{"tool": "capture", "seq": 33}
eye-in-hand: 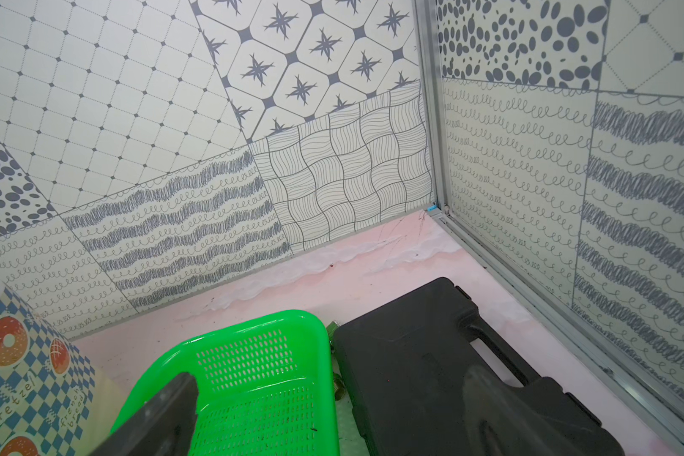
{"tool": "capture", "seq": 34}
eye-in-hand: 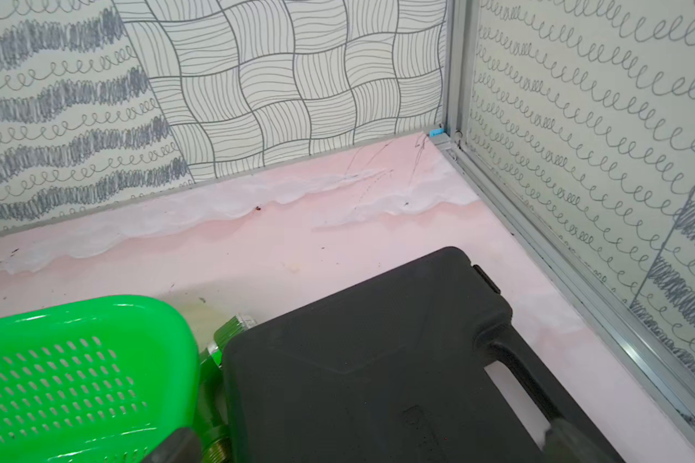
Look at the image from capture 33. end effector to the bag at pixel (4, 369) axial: 117 mm
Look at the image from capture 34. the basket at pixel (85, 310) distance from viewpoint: 220 mm
